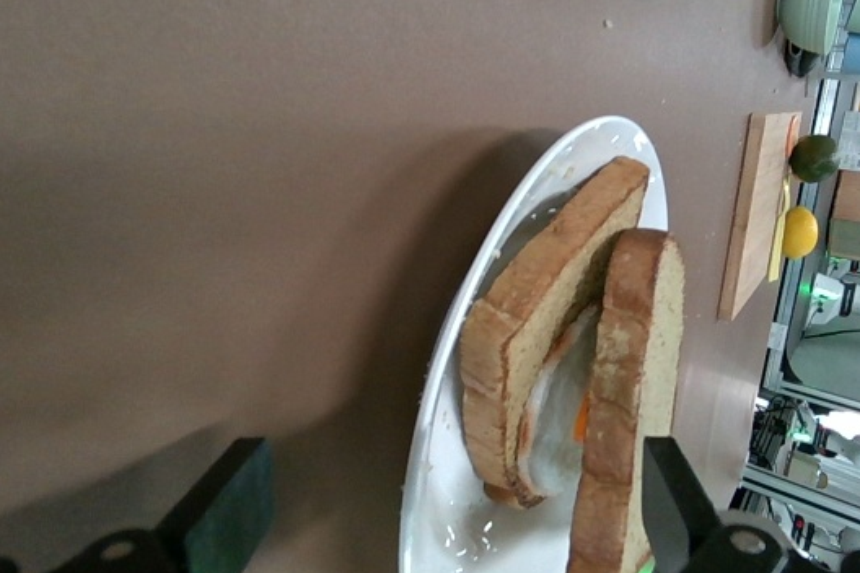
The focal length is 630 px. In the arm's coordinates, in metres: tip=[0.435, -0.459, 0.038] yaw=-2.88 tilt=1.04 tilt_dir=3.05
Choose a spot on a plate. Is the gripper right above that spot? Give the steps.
Plate: at (465, 542)
Spot straight below the gripper: (333, 394)
Gap right in the image ≈ 0.037 m
Gap up in the image ≈ -0.087 m
Image right, in the arm's axes = (cos(yaw), sin(yaw)) = (cos(-2.88), sin(-2.88)) = (-0.966, -0.259)
Image up, in the arm's axes = (-sin(yaw), cos(yaw)) = (0.259, -0.966)
Move = gap right × image right + gap up × image up = 0.037 × (-0.966, -0.259) + (-0.087) × (0.259, -0.966) = (-0.058, 0.074) m
Target = tip + move = (0.435, -0.459) + (-0.058, 0.074) = (0.377, -0.385) m
Distance to move = √((-0.058)² + 0.074²) = 0.094 m
Lined up (within 0.02 m)? 0.094 ≥ 0.02, so no
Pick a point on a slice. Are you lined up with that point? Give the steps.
Slice: at (512, 328)
Spot straight below the gripper: (333, 394)
Gap right in the image ≈ 0.038 m
Gap up in the image ≈ 0.015 m
Image right, in the arm's axes = (cos(yaw), sin(yaw)) = (cos(-2.88), sin(-2.88)) = (-0.966, -0.259)
Image up, in the arm's axes = (-sin(yaw), cos(yaw)) = (0.259, -0.966)
Move = gap right × image right + gap up × image up = 0.038 × (-0.966, -0.259) + 0.015 × (0.259, -0.966) = (-0.033, -0.024) m
Target = tip + move = (0.435, -0.459) + (-0.033, -0.024) = (0.402, -0.483) m
Distance to move = √((-0.033)² + (-0.024)²) = 0.041 m
Lined up (within 0.02 m)? 0.041 ≥ 0.02, so no
